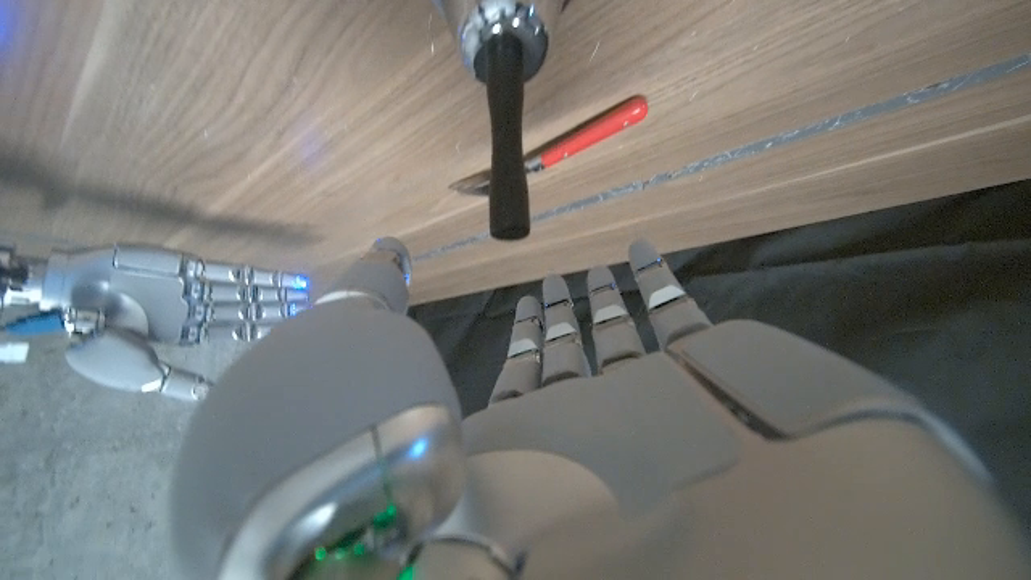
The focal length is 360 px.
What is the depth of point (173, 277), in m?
0.350
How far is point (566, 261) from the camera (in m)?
0.630
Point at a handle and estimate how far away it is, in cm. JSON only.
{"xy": [629, 113], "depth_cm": 25.3}
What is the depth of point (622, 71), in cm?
23.0
